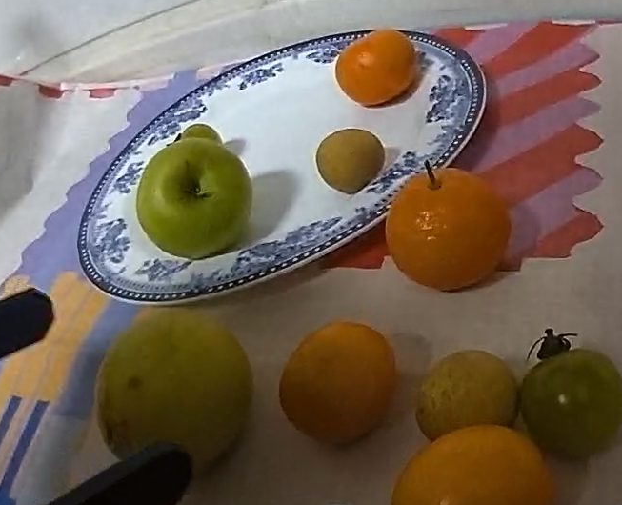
1. I need to know which of the brown longan seen at 350,159 and the green tomato seen at 573,402 is farther from the camera.
A: the brown longan
B: the green tomato
A: the brown longan
2. Can you tell how far the blue-patterned plate seen at 116,240 is from the camera?
A: 50.8 cm
B: 28.4 cm
B: 28.4 cm
3. Estimate the distance from the camera to the green apple seen at 194,202.
A: 22.8 cm
B: 10.9 cm
A: 22.8 cm
4. How far does the camera sit from the spot at 151,233?
A: 23.7 cm
B: 86.2 cm
C: 164.2 cm
D: 45.2 cm
A: 23.7 cm
5. What's the camera depth reading for the pale yellow fruit seen at 466,394?
A: 22.6 cm
B: 13.9 cm
B: 13.9 cm
6. Say the depth of the yellow-green pear seen at 175,388.
A: 25.8 cm
B: 43.4 cm
C: 9.1 cm
D: 15.3 cm
D: 15.3 cm
